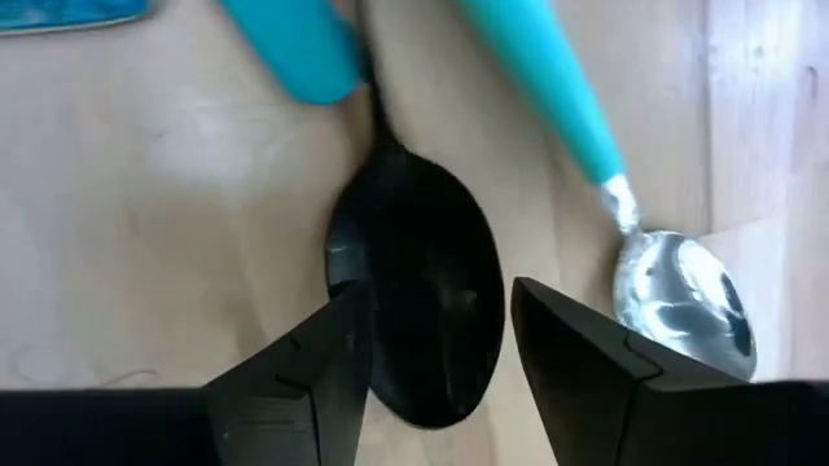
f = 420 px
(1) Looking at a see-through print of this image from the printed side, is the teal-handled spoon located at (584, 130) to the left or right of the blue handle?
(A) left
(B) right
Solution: (B)
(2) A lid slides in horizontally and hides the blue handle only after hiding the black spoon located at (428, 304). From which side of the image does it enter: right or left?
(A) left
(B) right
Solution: (B)
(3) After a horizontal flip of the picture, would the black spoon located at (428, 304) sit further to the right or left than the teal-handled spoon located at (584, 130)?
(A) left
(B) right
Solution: (B)
